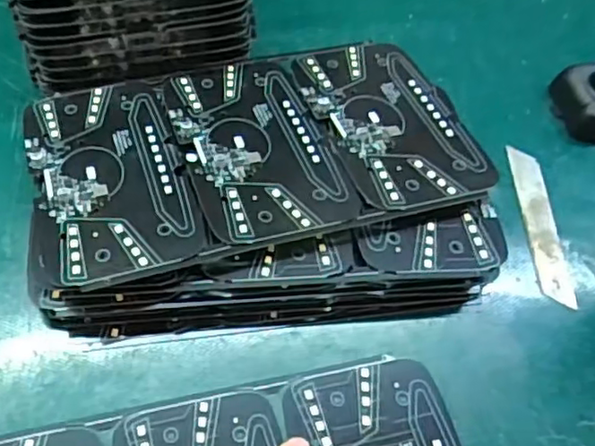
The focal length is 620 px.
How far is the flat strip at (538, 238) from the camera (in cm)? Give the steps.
Endpoints: (518, 150), (562, 305)
Actual span ≈ 9.1 cm
Span in the image = √((562 - 518)² + (305 - 150)²) = 161 px
Distance from the camera = focal length · actual span / span in the image = 620 · 9.1 / 161 = 35.0 cm
